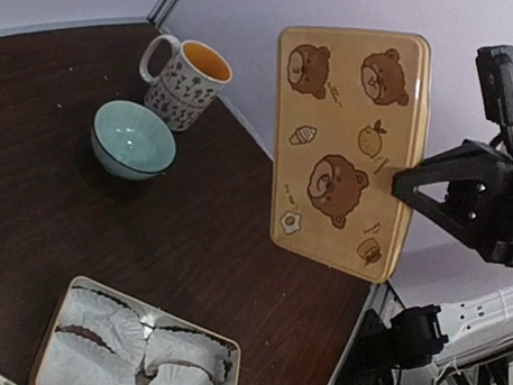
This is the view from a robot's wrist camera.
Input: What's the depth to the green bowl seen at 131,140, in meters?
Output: approximately 0.484 meters
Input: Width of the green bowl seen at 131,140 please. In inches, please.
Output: approximately 4.2 inches
